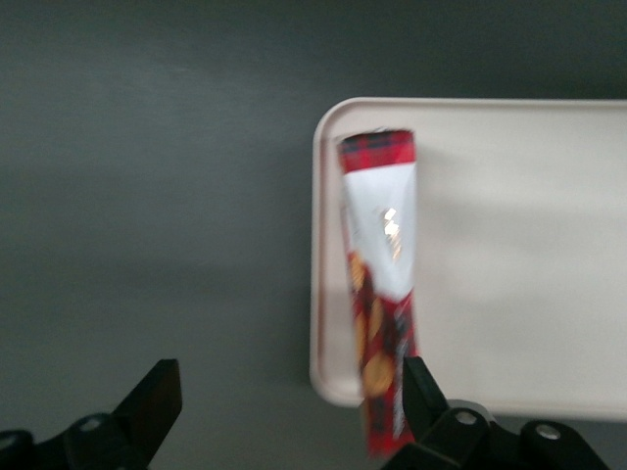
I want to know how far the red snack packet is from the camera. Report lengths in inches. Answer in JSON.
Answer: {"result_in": 8.1}
